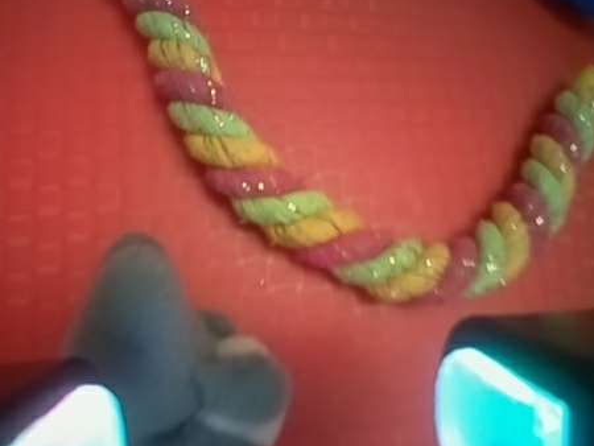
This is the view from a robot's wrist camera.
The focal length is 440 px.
Query: Where along the depth axis is the gray animal @ <182, 391>, counting from the camera? I need it in centimeters. Answer in a sentence.
Result: The estimated depth of the gray animal @ <182, 391> from the camera is 7.9 centimetres.
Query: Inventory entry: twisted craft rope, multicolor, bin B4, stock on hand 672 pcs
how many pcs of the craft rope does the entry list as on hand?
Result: The entry lists 672 pcs on hand.
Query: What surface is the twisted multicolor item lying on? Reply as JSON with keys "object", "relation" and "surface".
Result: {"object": "twisted multicolor rope", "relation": "on", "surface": "red textured surface"}
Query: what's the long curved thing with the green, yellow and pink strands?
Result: It's a twisted rope with glittery strands.
Query: how far away is the point at <268, 267> from the camera in this shot
I need it in centimeters. Answer in a sentence.
Result: The distance from the camera to the point at <268, 267> is 12.4 centimetres.
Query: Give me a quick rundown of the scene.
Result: A glittery green, yellow and pink twisted rope curves across a red textured surface. A blurry gray, soft-looking object sits at the lower left. Parts of what look like the gripper show at the bottom corners, with bright cyan and white areas.
